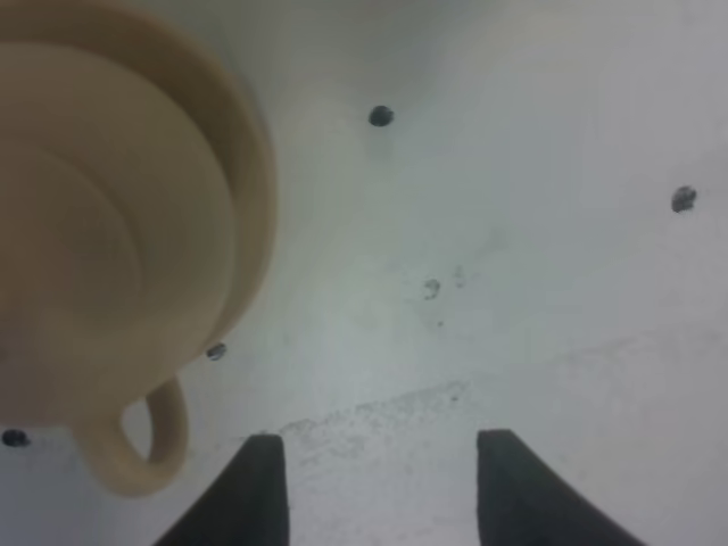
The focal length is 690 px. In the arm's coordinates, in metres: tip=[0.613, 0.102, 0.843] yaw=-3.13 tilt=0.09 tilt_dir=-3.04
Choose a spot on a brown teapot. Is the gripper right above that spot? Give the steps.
Brown teapot: pixel (104, 228)
Spot straight below the gripper: (351, 260)
Offset right in the picture ≈ -0.054 m
Offset up in the picture ≈ 0.032 m
Picture right, in the arm's axes = (cos(yaw), sin(yaw)) = (cos(-3.13), sin(-3.13)) = (-1.000, -0.012)
Picture up, in the arm's axes = (-sin(yaw), cos(yaw)) = (0.012, -1.000)
Move = offset right × picture right + offset up × picture up = -0.054 × (-1.000, -0.012) + 0.032 × (0.012, -1.000) = (0.054, -0.031) m
New position = tip + move = (0.613, 0.102) + (0.054, -0.031) = (0.667, 0.071) m
Distance to move = √(0.054² + (-0.031)²) = 0.062 m
Lined up (within 0.02 m)? 0.062 ≥ 0.02, so no
